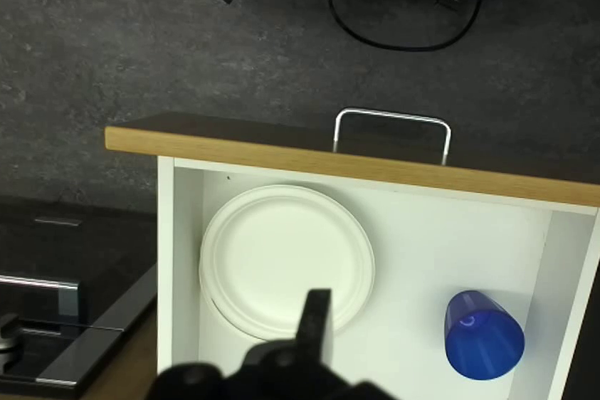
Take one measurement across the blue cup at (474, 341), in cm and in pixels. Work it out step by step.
Physical span ≈ 7.7 cm
Edges: (451, 367), (504, 309)
Apparent span = √((504 − 451)² + (367 − 309)²) = 79 px
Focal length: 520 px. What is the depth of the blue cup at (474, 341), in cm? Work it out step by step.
Distance = focal length × physical span / apparent span = 520 × 7.7 / 79 = 50.7 cm
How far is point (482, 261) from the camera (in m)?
0.562
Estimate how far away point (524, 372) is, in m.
0.569
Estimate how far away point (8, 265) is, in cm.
75.7
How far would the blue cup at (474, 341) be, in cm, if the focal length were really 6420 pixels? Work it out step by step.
Distance = focal length × physical span / apparent span = 6420 × 7.7 / 79 = 625.7 cm
